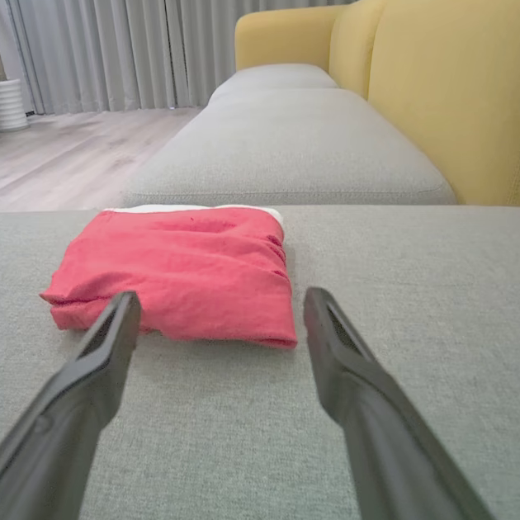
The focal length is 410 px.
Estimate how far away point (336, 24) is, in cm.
226.7
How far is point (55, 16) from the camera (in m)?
3.398
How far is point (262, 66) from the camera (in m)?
2.634
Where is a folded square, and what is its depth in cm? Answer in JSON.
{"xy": [219, 303], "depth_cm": 23.4}
